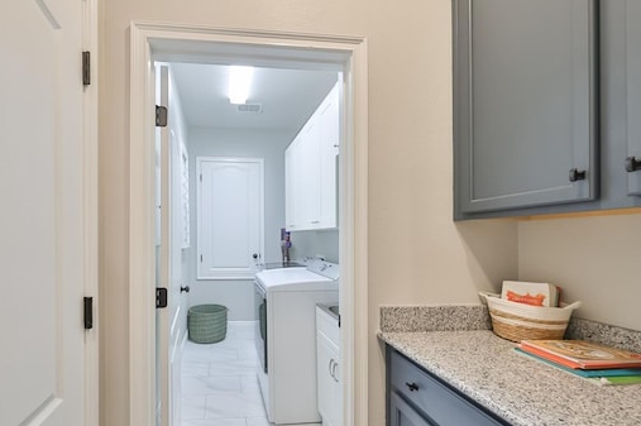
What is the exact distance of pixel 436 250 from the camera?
1778 millimetres

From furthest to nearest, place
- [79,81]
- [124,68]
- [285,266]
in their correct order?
[285,266]
[124,68]
[79,81]

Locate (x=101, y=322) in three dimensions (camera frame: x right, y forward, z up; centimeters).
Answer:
(-75, 153, -38)

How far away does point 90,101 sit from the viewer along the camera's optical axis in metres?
1.38

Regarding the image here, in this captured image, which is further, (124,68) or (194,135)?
(194,135)

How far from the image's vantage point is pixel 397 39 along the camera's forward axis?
1774 millimetres

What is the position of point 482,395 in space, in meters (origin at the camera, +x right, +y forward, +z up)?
(0.39, 1.05, -0.44)

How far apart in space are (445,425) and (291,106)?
3996 millimetres

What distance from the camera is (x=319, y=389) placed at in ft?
9.54

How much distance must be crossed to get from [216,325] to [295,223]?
5.40 feet

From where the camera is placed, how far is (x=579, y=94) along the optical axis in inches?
46.1

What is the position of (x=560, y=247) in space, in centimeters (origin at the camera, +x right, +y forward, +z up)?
(88, 161, -13)

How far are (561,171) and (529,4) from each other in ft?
1.82

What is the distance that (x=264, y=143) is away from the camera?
5.92 meters

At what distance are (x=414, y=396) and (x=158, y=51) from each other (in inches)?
61.1

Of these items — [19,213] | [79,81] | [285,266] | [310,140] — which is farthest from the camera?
[285,266]

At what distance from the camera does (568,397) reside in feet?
3.33

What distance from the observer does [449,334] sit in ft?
5.53

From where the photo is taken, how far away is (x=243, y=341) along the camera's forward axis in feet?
16.8

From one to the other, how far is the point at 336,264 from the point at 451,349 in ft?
7.44

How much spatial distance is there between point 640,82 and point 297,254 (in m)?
4.91

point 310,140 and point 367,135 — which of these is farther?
point 310,140

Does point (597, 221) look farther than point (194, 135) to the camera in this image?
No
